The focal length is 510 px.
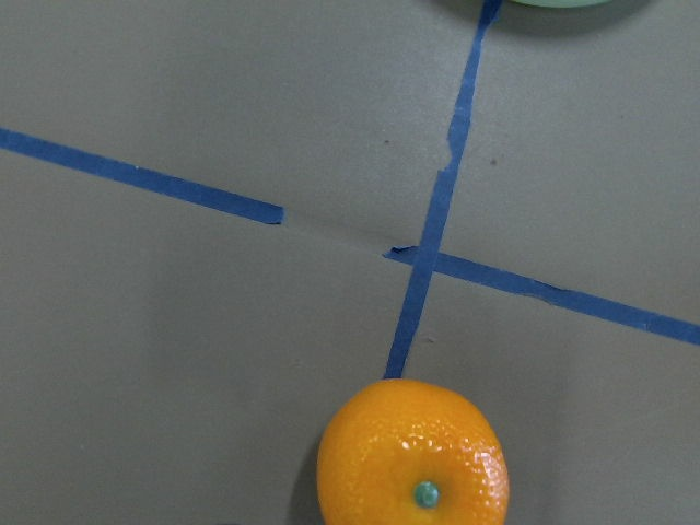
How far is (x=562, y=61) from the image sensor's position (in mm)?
266

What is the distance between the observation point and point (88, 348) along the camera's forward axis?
0.231 metres

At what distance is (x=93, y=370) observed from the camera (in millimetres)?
230

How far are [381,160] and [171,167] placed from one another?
10.3cm

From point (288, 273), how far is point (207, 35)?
129mm

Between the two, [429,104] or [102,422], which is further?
[429,104]

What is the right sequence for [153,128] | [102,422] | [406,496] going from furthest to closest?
[153,128] > [102,422] > [406,496]

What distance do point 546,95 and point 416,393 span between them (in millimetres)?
170

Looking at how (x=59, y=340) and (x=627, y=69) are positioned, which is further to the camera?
(x=627, y=69)

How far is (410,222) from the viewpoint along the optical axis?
248 mm

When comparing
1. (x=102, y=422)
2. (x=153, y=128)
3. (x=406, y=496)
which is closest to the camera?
(x=406, y=496)

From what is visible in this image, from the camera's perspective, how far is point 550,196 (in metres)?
0.255

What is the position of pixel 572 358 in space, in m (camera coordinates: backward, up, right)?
(-0.243, -0.047, 0.106)

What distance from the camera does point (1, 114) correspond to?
0.245 metres

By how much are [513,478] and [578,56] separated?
216 millimetres

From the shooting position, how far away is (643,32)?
0.271m

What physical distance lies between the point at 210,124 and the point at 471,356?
6.70 inches

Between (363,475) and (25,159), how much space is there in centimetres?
21.3

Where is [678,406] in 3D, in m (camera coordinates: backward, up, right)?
(-0.243, -0.070, 0.158)

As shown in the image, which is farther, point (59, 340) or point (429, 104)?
point (429, 104)

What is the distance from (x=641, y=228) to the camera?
255 millimetres

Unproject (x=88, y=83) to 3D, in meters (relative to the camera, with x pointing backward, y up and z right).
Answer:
(-0.250, 0.088, -0.130)

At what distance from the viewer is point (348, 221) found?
24.7cm
